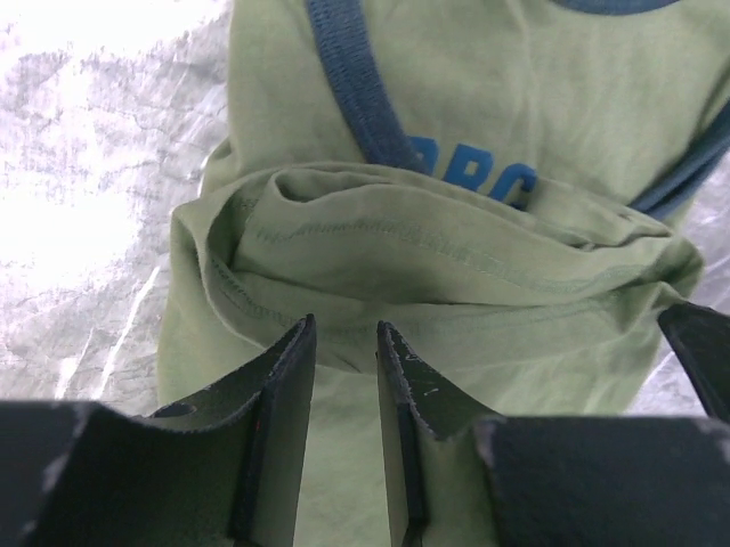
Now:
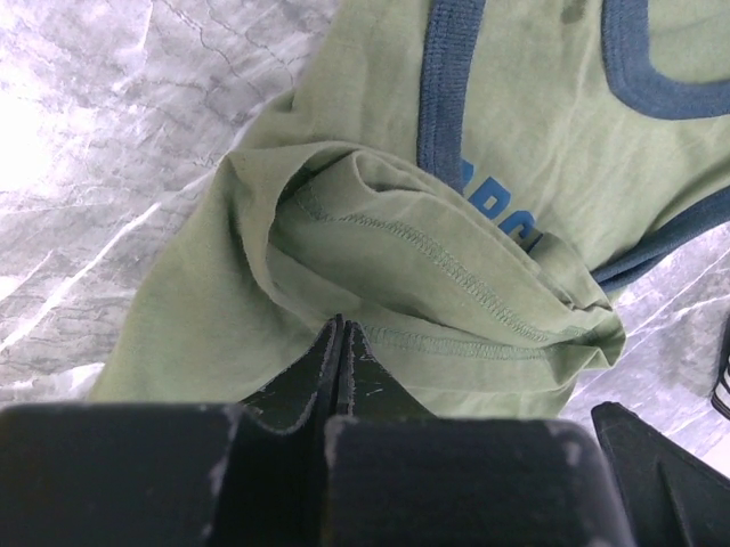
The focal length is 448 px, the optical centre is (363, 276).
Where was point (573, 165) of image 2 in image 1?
[554, 99]
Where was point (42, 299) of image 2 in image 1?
[100, 368]
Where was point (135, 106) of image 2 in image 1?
[108, 195]
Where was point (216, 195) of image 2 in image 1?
[177, 248]
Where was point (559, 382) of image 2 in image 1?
[623, 330]
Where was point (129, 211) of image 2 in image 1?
[137, 280]
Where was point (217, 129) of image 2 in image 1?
[180, 190]
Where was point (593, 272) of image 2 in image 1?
[633, 202]
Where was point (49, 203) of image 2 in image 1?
[76, 292]
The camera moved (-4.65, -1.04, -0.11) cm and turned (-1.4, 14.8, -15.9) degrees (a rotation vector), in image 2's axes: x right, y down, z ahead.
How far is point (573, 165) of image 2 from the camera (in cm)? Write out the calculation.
Same point in image 1: (554, 99)
Lens distortion: small
With the camera's turn undone = (554, 99) rotated by (1.4, -14.8, 15.9) degrees = (469, 141)
Parallax in x = 469 - 573 = -104 px
Pixels from centre = 469 - 363 = 106 px
Depth = (focal length * move right - pixels from centre * move ahead) / parallax = (448 * (-4.65) - 106 * (-0.11)) / (-104) = (-2083.2 - (-11.66)) / (-104) = -2071.54 / (-104) = 19.9 cm
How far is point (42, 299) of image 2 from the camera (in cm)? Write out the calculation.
Same point in image 1: (100, 368)
Lens distortion: small
With the camera's turn undone = (100, 368) rotated by (1.4, -14.8, 15.9) degrees = (-105, 266)
Parallax in x = -105 - 42 = -147 px
Pixels from centre = -105 - 363 = -468 px
Depth = (focal length * move right - pixels from centre * move ahead) / parallax = (448 * (-4.65) - (-468) * (-0.11)) / (-147) = (-2083.2 - 51.48) / (-147) = -2134.68 / (-147) = 14.5 cm
